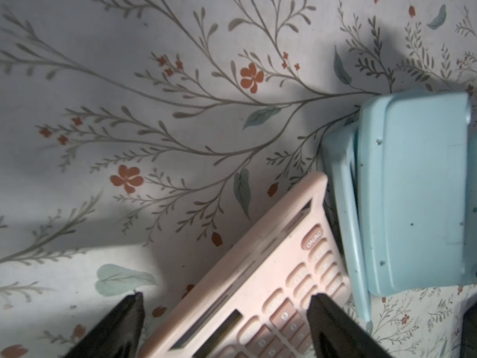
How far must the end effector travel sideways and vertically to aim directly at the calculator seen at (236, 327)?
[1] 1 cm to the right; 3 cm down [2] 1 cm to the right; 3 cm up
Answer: [1]
